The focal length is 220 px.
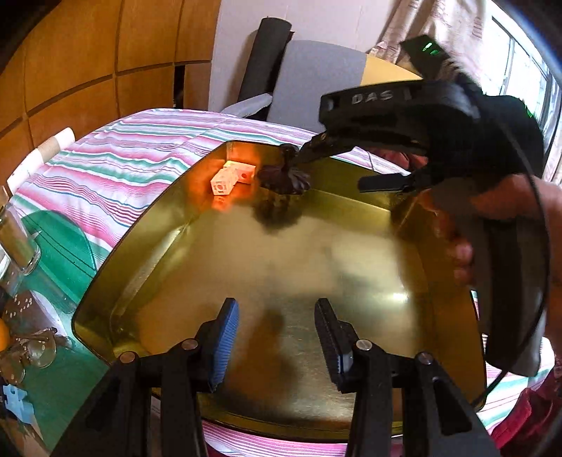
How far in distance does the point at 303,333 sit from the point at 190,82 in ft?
4.178

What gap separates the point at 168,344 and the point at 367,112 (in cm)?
18.6

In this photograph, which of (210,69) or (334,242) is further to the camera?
(210,69)

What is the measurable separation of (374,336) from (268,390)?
0.094m

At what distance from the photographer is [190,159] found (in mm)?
288

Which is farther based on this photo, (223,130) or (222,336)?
(223,130)

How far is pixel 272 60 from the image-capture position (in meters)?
0.784

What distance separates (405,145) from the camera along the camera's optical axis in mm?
104

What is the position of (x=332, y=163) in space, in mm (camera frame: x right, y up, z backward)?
(72, 104, -255)

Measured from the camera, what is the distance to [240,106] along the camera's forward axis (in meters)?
0.625

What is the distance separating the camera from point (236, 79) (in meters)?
1.027

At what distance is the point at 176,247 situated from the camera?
18.3cm

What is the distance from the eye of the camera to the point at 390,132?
9.6cm

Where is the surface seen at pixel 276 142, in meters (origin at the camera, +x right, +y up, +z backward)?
(0.000, 0.197, -0.382)

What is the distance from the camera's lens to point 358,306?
0.170m

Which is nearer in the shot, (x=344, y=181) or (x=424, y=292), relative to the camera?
(x=424, y=292)

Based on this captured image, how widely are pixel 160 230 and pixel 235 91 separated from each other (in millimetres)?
1329

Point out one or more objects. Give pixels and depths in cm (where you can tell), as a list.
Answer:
- green mat (63, 246)
- gold metal tray (351, 246): 21.7 cm
- glass bottle (17, 239)
